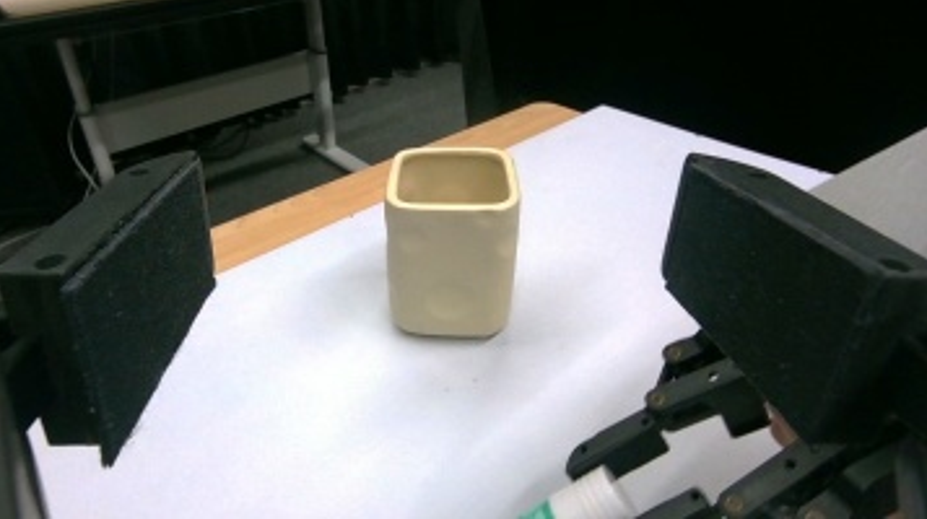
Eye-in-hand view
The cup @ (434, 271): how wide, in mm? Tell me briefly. For the cup @ (434, 271), the width is 77 mm.
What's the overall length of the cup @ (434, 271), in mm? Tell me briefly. A ruler laid along the cup @ (434, 271) would read about 127 mm.
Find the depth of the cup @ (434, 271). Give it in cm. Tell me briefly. In this image, the depth of the cup @ (434, 271) is roughly 35.1 cm.
